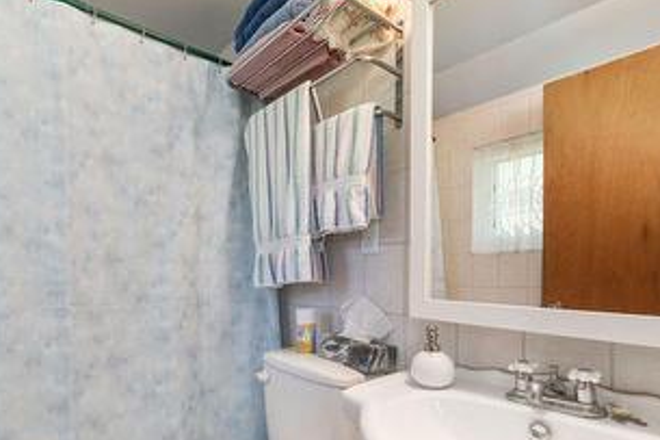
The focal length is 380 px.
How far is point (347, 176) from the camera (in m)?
1.031
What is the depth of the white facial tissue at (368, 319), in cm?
112.5
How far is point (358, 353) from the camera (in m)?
1.059
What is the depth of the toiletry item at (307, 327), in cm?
123.4
